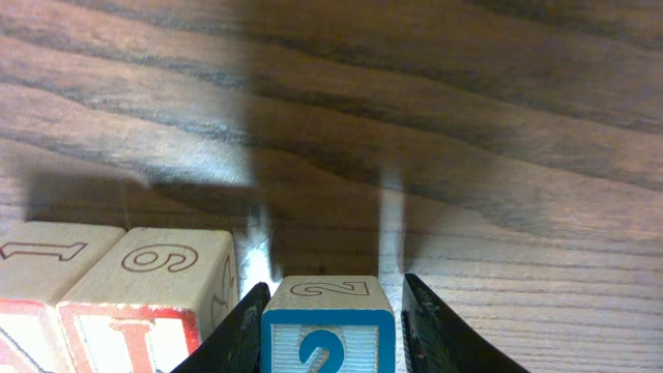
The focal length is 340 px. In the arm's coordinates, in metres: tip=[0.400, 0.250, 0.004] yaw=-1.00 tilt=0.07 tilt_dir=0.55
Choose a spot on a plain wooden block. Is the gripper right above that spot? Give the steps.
Plain wooden block: at (52, 252)
Where the gripper would land: (327, 308)
Error right in the image: about -0.069 m
Error up in the image: about 0.020 m
Image right, in the arm's axes = (cos(yaw), sin(yaw)) = (cos(-1.00), sin(-1.00)) = (0.540, -0.841)
Image up, in the arm's axes = (-sin(yaw), cos(yaw)) = (0.841, 0.540)
Move = error right * image right + error up * image up = -0.069 * (0.540, -0.841) + 0.020 * (0.841, 0.540) = (-0.020, 0.069) m
Target = tip + move = (0.400, 0.250) + (-0.020, 0.069) = (0.380, 0.319) m
Length of the move = sqrt((-0.020)^2 + 0.069^2) = 0.072 m
Lined up (within 0.02 m)? 0.072 >= 0.02, so no
